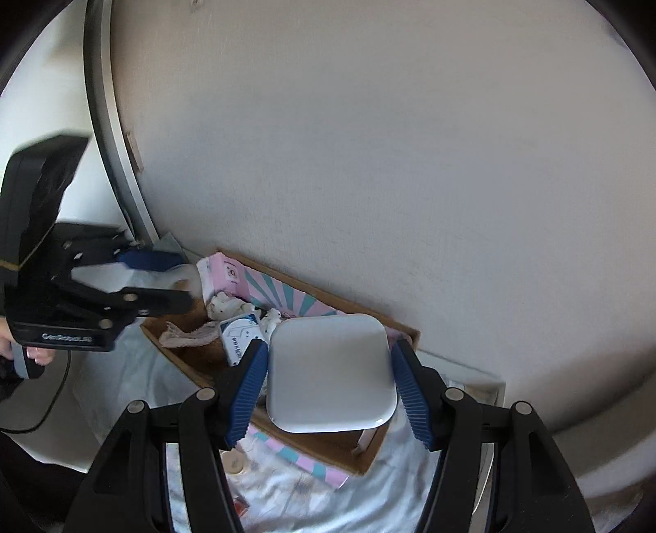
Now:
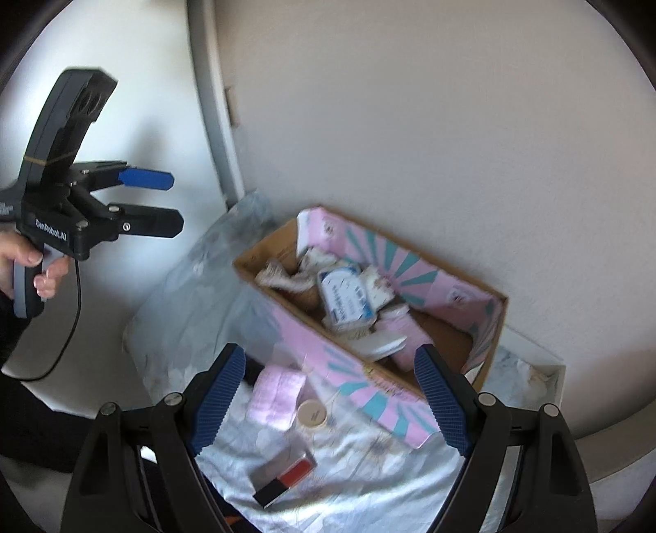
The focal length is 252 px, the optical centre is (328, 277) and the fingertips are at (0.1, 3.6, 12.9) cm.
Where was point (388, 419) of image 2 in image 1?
[305, 462]
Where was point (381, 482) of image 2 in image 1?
[311, 518]
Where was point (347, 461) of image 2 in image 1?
[275, 500]
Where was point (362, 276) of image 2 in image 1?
[263, 322]
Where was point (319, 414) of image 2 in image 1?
[238, 462]
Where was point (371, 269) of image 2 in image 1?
[274, 311]
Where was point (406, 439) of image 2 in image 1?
[326, 480]
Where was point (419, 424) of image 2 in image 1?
[335, 467]
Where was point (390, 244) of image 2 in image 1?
[286, 287]
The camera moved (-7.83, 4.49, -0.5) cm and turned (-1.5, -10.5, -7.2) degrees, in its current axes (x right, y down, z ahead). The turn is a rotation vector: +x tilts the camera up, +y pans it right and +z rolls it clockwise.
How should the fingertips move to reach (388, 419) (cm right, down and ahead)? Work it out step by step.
Match in image 1: (305, 462)
Lens distortion: too large to triangulate
Depth ~ 24.9 cm
Right of the camera ~ 6.9 cm
Down from the camera ~ 16.2 cm
From the fingertips = (right, down, depth) - fingertips = (6.9, 16.2, 24.9) - (0.1, 3.6, 12.9) = (6.8, 12.6, 12.0) cm
Between the fingers? no
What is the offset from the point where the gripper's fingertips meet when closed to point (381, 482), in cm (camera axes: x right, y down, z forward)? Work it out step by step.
Match in image 1: (311, 518)
Lens distortion: too large to triangulate
Depth ~ 20.7 cm
Right of the camera ~ 6.0 cm
Down from the camera ~ 22.9 cm
From the fingertips = (right, down, depth) - fingertips = (6.0, 22.9, 20.7) - (0.1, 3.6, 12.9) = (5.9, 19.3, 7.8) cm
Between the fingers? no
